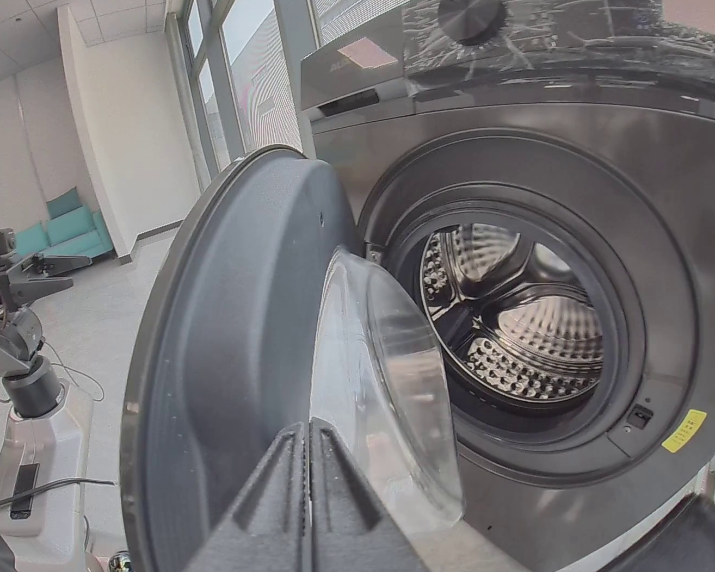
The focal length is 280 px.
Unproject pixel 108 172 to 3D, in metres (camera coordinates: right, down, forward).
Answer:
(-2.803, -1.312, 2.302)

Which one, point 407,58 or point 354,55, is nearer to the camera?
point 407,58

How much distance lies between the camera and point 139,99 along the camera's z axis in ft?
8.68

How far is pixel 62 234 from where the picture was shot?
98.67 inches

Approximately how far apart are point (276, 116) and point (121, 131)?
3.02 meters

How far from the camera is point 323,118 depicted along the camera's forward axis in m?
0.37

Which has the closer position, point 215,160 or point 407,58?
point 407,58

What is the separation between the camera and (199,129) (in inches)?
118.59

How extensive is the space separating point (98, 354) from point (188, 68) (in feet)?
12.09

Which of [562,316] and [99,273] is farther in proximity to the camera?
[99,273]

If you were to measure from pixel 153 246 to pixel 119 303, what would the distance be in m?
1.69

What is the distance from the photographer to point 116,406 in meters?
0.87

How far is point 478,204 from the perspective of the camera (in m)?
0.27

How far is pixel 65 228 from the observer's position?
2.51 meters

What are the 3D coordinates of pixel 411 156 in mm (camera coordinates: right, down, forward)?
(63, -142, 299)

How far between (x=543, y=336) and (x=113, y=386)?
5.185 ft

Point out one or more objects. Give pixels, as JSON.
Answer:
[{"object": "door", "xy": [243, 346]}]

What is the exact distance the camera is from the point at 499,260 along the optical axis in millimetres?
566
